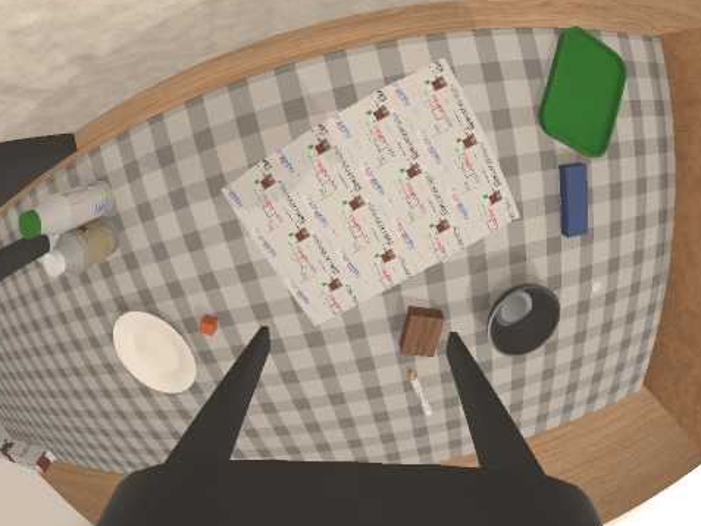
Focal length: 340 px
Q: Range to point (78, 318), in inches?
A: about 17.7 in
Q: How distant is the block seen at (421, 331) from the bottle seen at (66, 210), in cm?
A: about 45.2 cm
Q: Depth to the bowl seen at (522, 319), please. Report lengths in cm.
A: about 43.0 cm
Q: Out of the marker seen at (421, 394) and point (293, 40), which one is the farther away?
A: point (293, 40)
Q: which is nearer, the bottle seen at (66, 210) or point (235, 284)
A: the bottle seen at (66, 210)
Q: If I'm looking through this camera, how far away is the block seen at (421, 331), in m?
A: about 0.413 m
